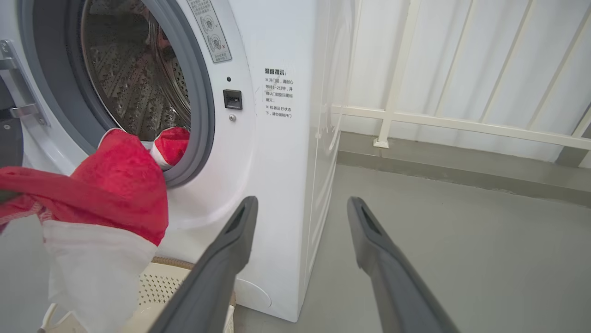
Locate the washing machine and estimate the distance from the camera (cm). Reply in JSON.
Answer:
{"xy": [277, 162], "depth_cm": 27.1}

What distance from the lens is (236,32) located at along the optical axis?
8.77 inches

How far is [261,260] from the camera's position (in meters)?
0.38

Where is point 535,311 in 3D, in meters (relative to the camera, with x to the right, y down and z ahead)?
(0.597, 0.316, 0.515)

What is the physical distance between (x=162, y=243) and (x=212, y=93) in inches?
13.05

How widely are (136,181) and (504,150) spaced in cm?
148.5

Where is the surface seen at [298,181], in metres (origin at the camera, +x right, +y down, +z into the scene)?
(0.006, -0.004, 0.277)

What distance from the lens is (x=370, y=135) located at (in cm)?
123.1

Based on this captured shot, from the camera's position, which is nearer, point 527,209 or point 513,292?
point 513,292

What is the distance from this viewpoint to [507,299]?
1.792 feet

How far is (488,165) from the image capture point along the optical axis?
1.00m

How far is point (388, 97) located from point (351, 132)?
269 millimetres

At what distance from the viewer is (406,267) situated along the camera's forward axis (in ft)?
0.23

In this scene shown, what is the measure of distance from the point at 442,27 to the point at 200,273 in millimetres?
1264

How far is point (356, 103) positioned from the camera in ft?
3.80

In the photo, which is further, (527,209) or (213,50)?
(527,209)

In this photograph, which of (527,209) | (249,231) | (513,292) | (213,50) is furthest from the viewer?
(527,209)

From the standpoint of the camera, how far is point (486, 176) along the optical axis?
0.94 m

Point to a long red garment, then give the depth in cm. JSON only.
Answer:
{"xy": [116, 185], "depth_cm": 29.0}
